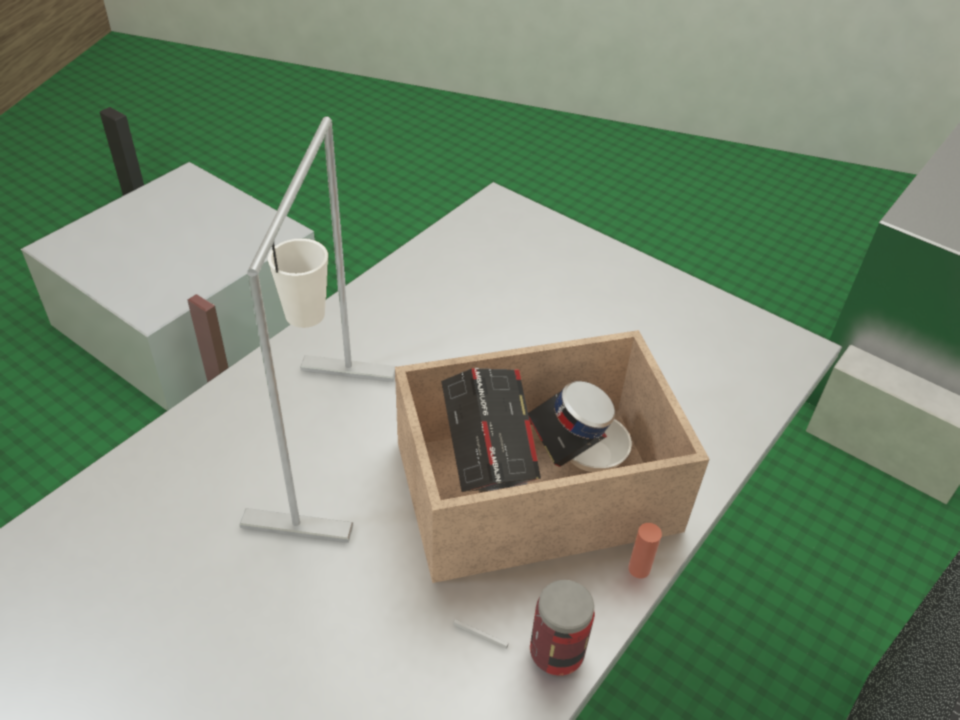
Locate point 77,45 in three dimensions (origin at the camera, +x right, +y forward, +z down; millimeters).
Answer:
(-1776, 4022, -1388)

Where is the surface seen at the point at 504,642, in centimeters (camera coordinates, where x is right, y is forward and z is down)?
(3.2, 119.8, 37.1)

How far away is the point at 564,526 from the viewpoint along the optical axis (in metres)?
1.249

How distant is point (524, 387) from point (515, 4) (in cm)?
263.7

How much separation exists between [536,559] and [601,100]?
9.422 ft

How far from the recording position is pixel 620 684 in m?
2.061

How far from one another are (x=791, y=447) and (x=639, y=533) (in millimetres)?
1509

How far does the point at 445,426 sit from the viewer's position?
142.5 centimetres

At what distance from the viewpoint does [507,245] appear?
5.952ft

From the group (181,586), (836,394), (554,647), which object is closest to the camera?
(554,647)

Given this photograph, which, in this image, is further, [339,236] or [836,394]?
[836,394]

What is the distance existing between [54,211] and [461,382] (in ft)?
8.393

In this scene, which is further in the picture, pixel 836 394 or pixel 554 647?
pixel 836 394

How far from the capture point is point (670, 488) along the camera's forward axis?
1.249 m

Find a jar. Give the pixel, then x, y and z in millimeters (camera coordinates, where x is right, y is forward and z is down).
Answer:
[562, 627], at (99, 1093, 321)

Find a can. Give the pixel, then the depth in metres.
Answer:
(584, 410), 1.300 metres

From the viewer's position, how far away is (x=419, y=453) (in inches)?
47.64

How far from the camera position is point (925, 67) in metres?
3.342

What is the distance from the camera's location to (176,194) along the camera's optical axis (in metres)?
2.820
